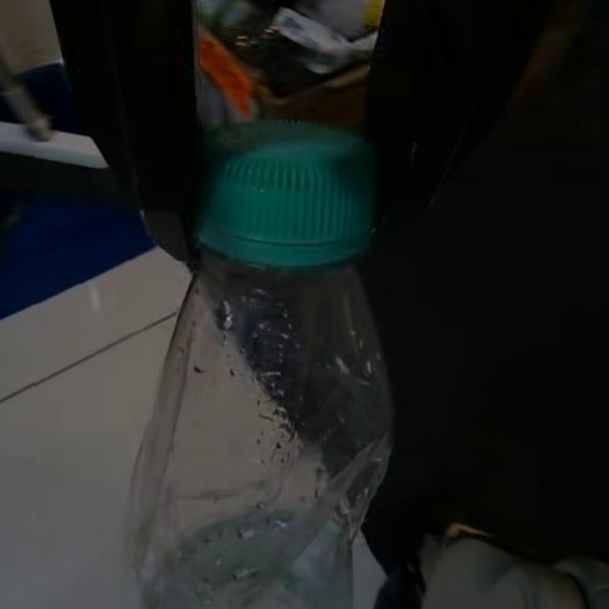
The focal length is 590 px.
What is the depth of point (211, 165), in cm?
8.5
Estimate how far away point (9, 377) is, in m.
0.665
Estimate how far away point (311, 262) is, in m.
0.086
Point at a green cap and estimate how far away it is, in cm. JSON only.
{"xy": [287, 189], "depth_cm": 8.0}
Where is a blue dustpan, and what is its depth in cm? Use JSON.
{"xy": [18, 219], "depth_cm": 77.6}
